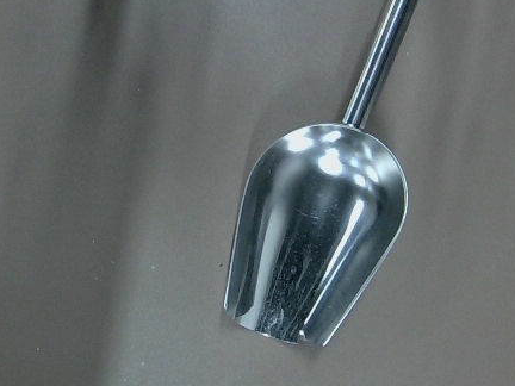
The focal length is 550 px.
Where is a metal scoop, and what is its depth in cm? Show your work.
Pixel: (323, 205)
Opposite edges: (296, 130), (405, 197)
Apparent size = sqrt((405 - 296)^2 + (197 - 130)^2) = 128 px
Real size: about 7.8 cm
Distance = focal length * real size / apparent size = 550 * 7.8 / 128 = 33.5 cm
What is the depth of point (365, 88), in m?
0.329
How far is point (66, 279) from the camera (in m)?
0.368
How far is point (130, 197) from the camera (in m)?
0.370
